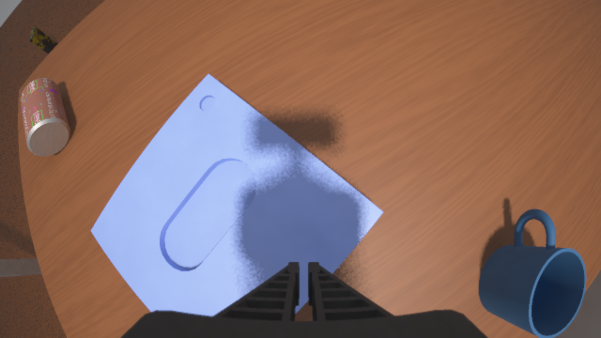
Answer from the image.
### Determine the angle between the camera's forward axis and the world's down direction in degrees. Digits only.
12

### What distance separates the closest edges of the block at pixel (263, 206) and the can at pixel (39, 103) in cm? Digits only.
16.7

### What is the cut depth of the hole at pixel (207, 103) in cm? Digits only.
0.5

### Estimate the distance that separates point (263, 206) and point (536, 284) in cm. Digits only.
30.9

